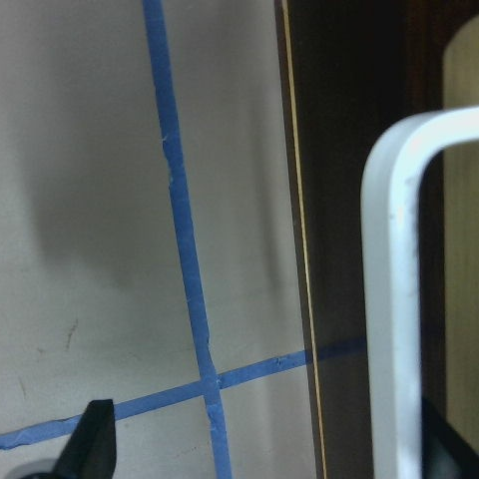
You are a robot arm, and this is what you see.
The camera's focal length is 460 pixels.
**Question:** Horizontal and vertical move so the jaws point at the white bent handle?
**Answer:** Adjust 3.6 cm to the right and 8.4 cm up.

